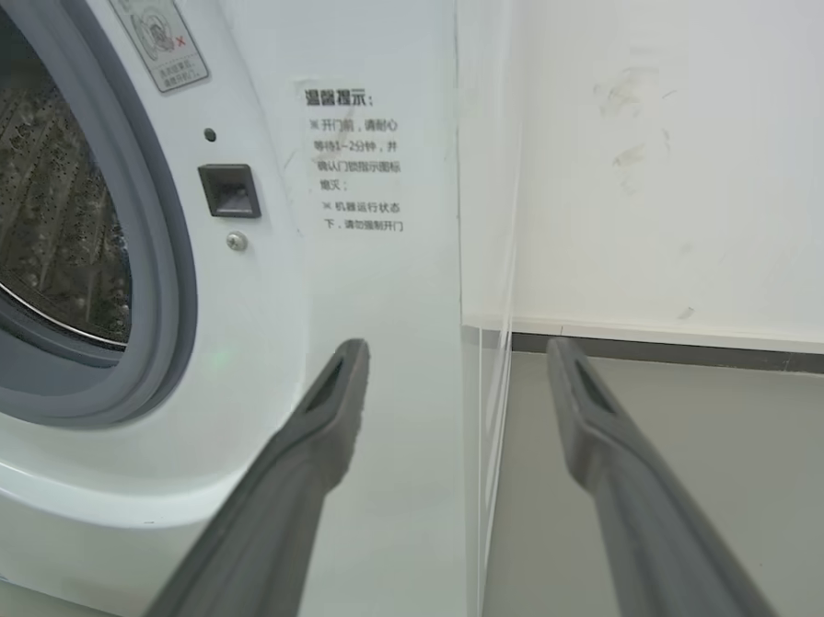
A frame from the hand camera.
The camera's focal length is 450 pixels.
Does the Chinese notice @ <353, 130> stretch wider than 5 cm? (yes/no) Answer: No
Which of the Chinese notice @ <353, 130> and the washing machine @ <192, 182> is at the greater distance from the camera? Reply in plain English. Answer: Of the Chinese notice @ <353, 130> and the washing machine @ <192, 182>, the more distant from the viewpoint is the washing machine.
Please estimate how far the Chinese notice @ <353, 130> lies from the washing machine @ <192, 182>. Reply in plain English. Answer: The Chinese notice @ <353, 130> and the washing machine @ <192, 182> are 8.9 cm apart.
